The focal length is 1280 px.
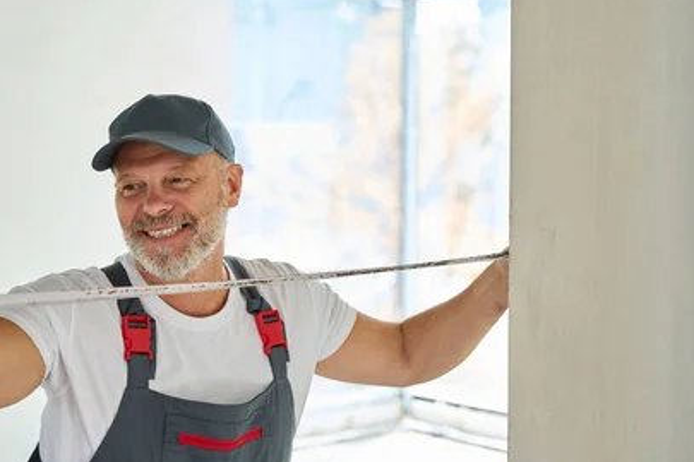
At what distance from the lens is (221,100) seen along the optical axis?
5907 millimetres

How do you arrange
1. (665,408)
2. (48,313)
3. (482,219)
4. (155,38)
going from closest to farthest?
(665,408), (48,313), (155,38), (482,219)

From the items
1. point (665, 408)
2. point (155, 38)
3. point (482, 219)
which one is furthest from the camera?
point (482, 219)

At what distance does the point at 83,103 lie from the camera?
5488 mm

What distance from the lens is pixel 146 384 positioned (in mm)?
2227

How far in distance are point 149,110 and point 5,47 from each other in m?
3.10

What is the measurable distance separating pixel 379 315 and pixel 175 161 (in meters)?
4.60

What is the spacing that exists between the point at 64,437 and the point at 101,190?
345 centimetres

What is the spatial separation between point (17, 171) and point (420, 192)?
2.49 metres

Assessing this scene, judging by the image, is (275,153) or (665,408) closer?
(665,408)

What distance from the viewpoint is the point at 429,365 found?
7.78 feet

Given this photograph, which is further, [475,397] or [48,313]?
[475,397]

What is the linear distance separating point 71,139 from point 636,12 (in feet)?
14.8

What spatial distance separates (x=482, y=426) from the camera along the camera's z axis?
22.0 feet

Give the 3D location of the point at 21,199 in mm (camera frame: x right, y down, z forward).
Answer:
(-1370, -134, 5382)

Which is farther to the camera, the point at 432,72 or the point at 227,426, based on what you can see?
the point at 432,72

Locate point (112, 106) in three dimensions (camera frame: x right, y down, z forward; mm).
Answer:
(-1020, -540, 5572)

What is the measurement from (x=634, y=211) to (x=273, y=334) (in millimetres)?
1232

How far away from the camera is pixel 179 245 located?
238 centimetres

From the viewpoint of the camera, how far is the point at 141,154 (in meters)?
2.44

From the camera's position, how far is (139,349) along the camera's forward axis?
222 centimetres

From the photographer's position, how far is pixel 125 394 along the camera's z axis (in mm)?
2216

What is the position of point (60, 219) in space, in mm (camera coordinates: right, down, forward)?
(-1228, -48, 5489)
